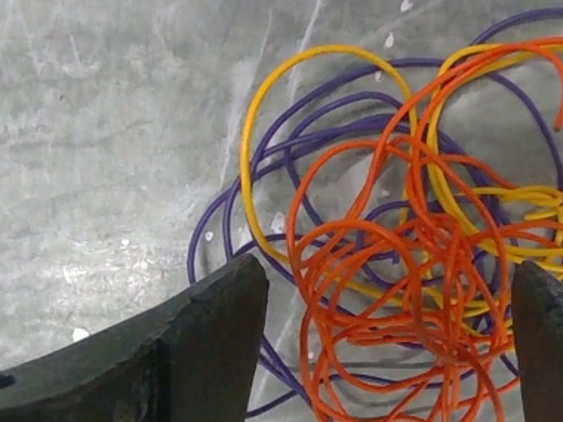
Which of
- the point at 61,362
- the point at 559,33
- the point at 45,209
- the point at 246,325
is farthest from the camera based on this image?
the point at 45,209

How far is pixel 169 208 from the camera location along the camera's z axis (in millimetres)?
190

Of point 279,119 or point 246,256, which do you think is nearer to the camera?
point 246,256

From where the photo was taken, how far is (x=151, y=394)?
0.090 metres

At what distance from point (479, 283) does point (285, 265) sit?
0.057m

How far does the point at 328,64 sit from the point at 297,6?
0.017 m

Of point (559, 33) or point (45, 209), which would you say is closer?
point (559, 33)

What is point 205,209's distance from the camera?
19.0 centimetres

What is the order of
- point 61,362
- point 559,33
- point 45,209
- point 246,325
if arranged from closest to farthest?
point 61,362 < point 246,325 < point 559,33 < point 45,209

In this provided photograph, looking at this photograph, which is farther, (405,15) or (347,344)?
(347,344)

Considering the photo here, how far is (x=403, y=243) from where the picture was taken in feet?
0.572

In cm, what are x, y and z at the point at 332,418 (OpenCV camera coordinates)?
(1.7, 6.5, 20.3)

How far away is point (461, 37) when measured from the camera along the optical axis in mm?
172

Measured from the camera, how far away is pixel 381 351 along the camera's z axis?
8.03 inches

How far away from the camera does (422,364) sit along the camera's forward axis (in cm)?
20.6

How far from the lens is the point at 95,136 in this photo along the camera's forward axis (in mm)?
184

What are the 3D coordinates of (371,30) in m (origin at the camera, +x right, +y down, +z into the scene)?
(0.025, -0.049, 0.172)

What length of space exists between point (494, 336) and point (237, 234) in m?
0.083

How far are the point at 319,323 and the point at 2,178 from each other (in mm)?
94

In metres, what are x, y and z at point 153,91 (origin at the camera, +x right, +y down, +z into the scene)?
(-0.033, -0.032, 0.180)

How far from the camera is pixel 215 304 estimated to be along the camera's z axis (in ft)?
0.378

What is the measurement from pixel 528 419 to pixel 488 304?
0.221ft
